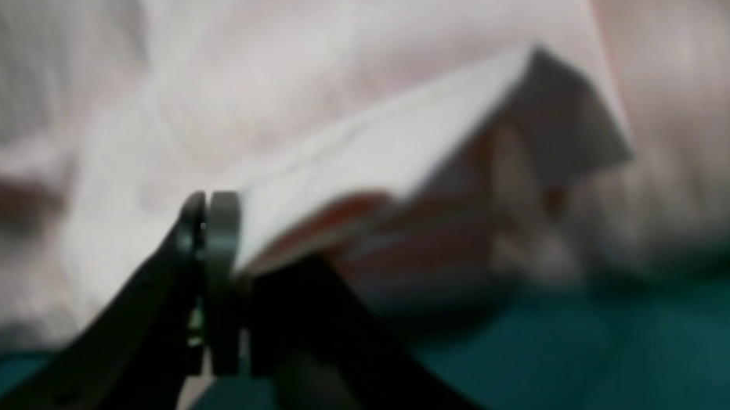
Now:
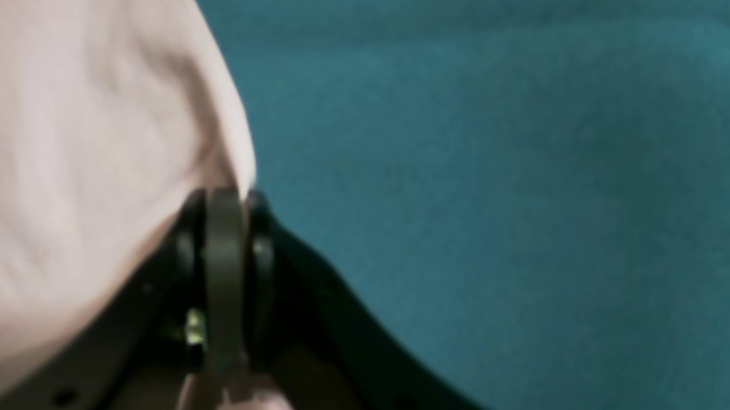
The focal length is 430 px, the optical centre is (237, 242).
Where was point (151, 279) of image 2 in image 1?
on the gripper
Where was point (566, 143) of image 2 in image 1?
out of view
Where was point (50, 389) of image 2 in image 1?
on the gripper
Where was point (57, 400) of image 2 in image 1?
on the gripper
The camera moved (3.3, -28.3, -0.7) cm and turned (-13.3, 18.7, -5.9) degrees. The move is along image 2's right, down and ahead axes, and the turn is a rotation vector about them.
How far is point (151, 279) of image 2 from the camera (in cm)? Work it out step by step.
Match in image 1: it moves with the camera, so can't triangulate
Depth by eye ~ 8.5 cm
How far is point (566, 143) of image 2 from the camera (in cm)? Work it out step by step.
Match in image 1: out of view, so can't triangulate
Depth by eye ~ 13.5 cm
